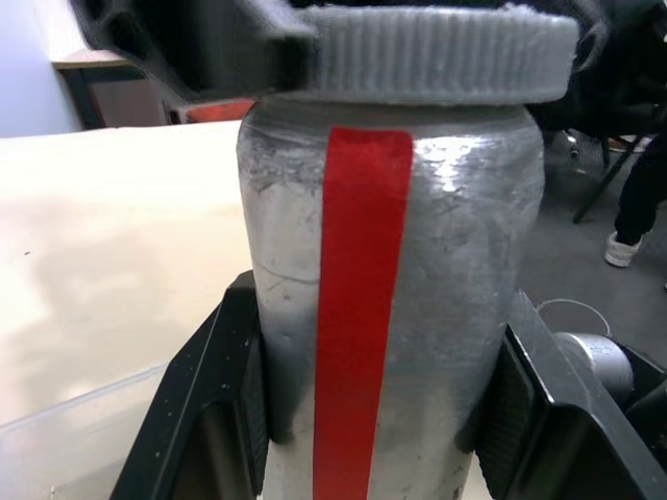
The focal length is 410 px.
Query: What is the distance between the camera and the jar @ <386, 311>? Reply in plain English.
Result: The jar @ <386, 311> lies at roughly 5.6 centimetres from the camera.
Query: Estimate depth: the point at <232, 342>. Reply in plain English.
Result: In this image, the depth of the point at <232, 342> is roughly 6.5 centimetres.
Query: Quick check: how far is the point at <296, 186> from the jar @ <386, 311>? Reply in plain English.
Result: The jar @ <386, 311> lies at a distance from the point at <296, 186> of about 2.1 centimetres.
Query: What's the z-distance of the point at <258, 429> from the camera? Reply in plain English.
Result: In this image, the depth of the point at <258, 429> is roughly 6.8 centimetres.
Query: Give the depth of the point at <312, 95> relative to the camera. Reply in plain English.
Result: The distance between the lens and the point at <312, 95> is 5.3 centimetres.
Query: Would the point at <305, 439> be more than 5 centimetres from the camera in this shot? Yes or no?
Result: yes
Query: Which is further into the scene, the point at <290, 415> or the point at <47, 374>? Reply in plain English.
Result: Measured from the camera, the farther of the point at <290, 415> and the point at <47, 374> is the point at <47, 374>.
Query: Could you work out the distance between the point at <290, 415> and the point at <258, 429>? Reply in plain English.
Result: The vector from the point at <290, 415> to the point at <258, 429> has a length of 0.6 centimetres.
